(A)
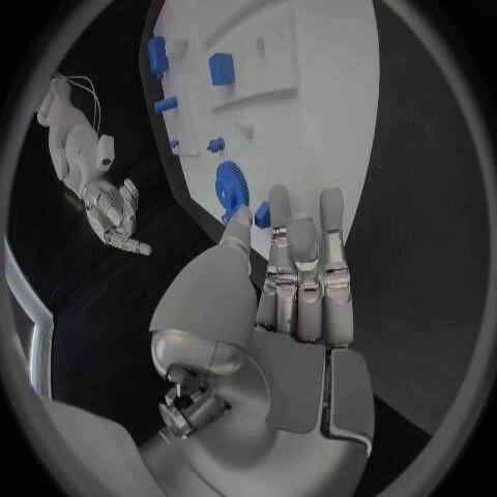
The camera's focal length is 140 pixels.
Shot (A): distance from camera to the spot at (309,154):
93 millimetres.
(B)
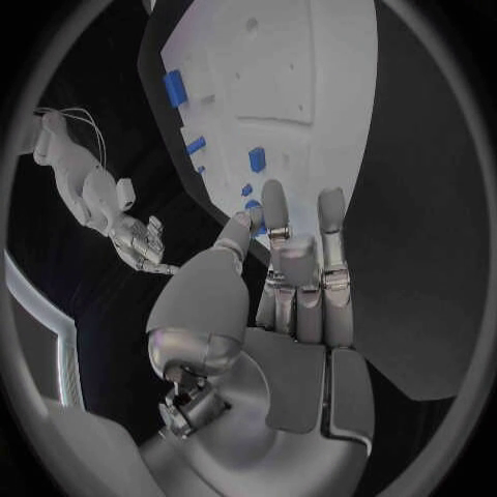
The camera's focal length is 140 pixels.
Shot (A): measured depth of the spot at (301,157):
98 millimetres.
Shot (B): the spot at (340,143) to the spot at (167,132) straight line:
532 millimetres.
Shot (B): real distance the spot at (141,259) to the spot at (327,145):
388 millimetres.
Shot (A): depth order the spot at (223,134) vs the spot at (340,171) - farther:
The spot at (223,134).
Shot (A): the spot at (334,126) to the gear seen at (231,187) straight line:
118 millimetres.
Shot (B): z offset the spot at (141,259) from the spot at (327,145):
184 millimetres.
